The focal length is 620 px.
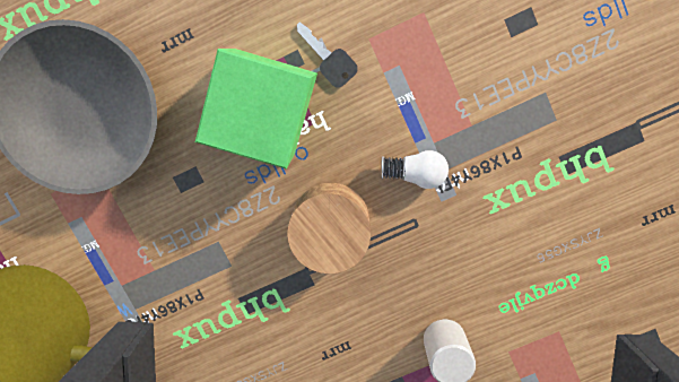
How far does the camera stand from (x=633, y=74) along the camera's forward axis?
14.45 inches

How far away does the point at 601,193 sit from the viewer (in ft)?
1.258

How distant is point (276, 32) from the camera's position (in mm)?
365

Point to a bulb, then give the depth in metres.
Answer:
[417, 168], 0.362 metres

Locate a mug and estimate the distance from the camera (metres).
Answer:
(25, 332), 0.342 metres

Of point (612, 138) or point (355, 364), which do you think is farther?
point (355, 364)

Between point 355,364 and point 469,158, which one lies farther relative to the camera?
point 355,364

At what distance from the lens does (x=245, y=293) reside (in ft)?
1.321

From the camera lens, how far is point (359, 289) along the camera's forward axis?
401 mm

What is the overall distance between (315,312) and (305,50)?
16.8 cm

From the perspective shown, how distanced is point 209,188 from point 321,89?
0.094 metres

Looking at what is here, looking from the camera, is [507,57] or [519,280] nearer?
[507,57]

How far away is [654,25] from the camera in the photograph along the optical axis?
361mm

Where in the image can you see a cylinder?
(329, 228)

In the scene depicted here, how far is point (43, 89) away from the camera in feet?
1.214

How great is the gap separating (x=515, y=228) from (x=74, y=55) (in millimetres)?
289

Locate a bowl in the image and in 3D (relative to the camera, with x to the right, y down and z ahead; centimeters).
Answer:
(70,106), at (-16.4, -5.1, 37.3)

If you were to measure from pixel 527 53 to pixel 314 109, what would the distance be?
0.130m

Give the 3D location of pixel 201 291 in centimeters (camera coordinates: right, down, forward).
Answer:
(-9.1, 6.6, 40.3)

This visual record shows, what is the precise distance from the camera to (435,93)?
37.2cm

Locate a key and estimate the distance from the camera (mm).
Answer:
(330, 60), 365 mm

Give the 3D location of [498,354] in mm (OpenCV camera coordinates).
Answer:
(106, 108, 409)

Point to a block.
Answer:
(255, 106)
